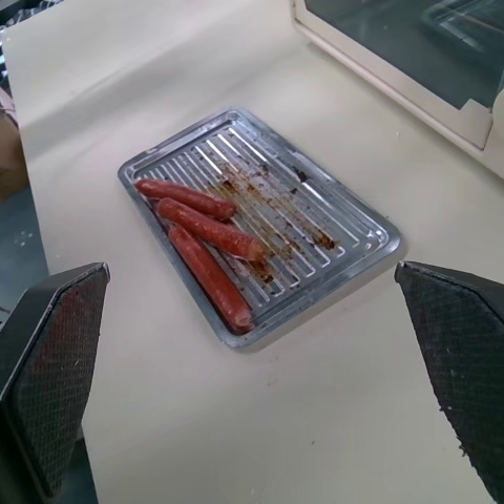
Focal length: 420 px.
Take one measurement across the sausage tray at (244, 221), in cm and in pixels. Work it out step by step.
Real size: about 13.9 cm
Opposite edges: (174, 266), (325, 172)
Size in the image = sqrt((325 - 174)^2 + (266 - 172)^2) = 178 px
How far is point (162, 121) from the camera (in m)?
0.435
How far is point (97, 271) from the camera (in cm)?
9.7
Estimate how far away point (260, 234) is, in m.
0.304
